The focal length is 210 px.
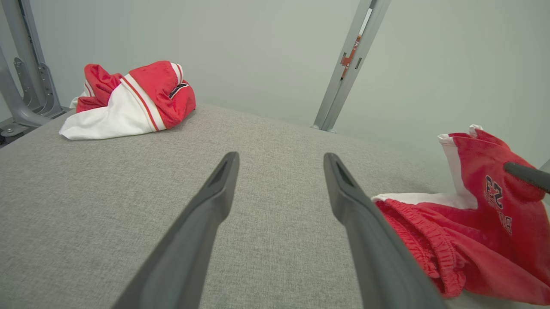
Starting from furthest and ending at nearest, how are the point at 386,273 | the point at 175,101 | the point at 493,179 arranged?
the point at 175,101 > the point at 493,179 > the point at 386,273

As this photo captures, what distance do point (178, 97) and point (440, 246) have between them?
39.3 centimetres

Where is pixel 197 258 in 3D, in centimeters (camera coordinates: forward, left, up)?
(6.2, 2.4, -3.4)

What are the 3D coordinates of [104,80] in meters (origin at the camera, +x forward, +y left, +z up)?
(0.321, 0.272, 0.105)

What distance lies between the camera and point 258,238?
0.21 m

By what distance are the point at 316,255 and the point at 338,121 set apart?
62.6 centimetres

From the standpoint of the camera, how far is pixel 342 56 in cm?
65.0

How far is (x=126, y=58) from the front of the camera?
0.67 metres

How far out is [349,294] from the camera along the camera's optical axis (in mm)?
188

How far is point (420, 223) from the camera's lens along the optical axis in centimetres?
21.8

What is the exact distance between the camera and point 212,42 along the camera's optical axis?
0.64 metres

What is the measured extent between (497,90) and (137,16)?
1.18 m

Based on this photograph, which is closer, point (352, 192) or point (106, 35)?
point (352, 192)

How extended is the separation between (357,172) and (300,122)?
457mm

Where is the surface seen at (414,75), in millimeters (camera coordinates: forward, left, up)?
(669, -447, 230)

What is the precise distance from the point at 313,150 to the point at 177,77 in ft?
0.86

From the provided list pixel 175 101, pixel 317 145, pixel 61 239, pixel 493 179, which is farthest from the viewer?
pixel 317 145

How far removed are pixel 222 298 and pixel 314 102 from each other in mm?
657

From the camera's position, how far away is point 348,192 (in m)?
0.08

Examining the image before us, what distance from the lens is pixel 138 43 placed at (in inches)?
25.41

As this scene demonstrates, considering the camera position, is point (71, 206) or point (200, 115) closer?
point (71, 206)

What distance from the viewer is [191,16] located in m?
0.60

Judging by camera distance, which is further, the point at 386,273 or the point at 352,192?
the point at 352,192
